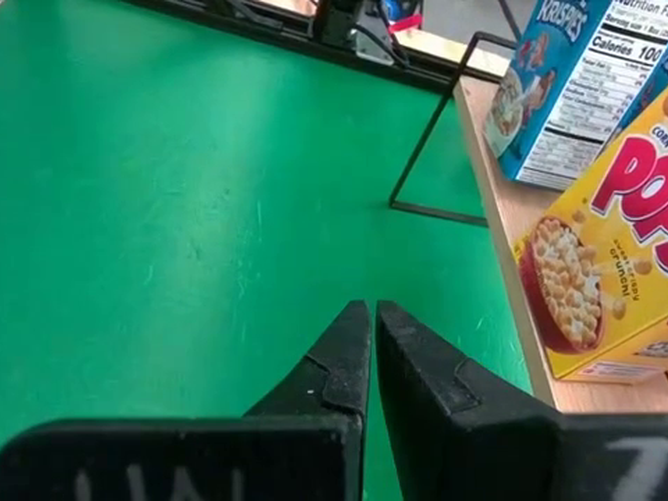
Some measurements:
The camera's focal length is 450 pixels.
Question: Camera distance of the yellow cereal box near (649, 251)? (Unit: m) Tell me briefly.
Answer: Looks like 0.155 meters.

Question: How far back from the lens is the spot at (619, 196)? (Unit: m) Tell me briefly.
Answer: 0.167 meters, roughly.

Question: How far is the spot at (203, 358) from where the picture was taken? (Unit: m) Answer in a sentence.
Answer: The spot at (203, 358) sits about 0.307 meters away.

